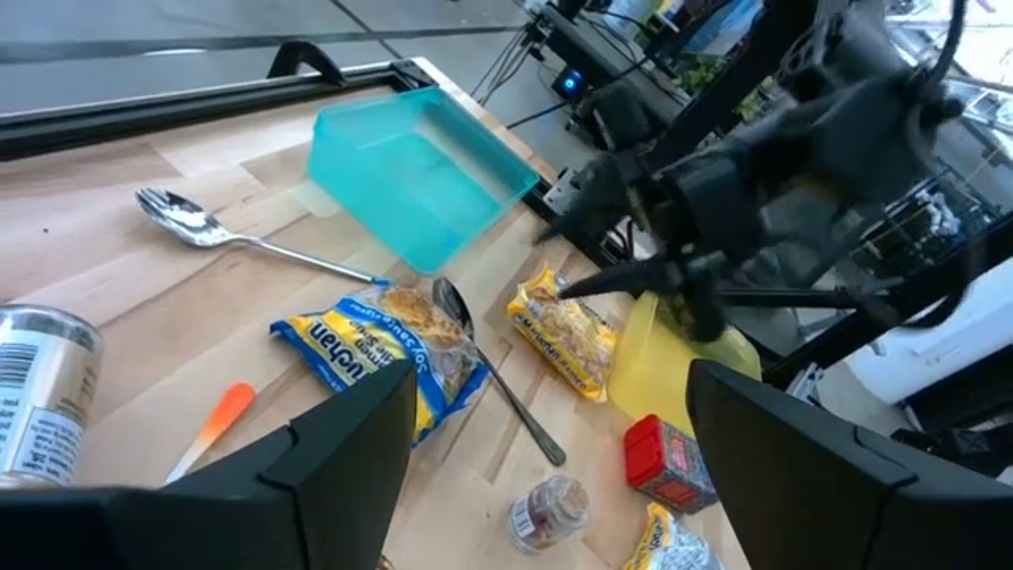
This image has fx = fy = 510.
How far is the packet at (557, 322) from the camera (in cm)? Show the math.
True span ≈ 13.2 cm
Edge pixels: (520, 285), (608, 373)
Span in pixels = sqrt((608 - 520)^2 + (373 - 285)^2) = 124 px
Depth = focal length * true span / span in pixels = 510 * 13.2 / 124 = 54.3 cm
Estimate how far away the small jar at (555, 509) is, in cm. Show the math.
True span ≈ 6.3 cm
Edge pixels: (513, 536), (584, 491)
Span in pixels = sqrt((584 - 513)^2 + (536 - 491)^2) = 84 px
Depth = focal length * true span / span in pixels = 510 * 6.3 / 84 = 38.2 cm
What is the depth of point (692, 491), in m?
0.482
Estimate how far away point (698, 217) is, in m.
0.326
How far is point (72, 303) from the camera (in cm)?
30.6
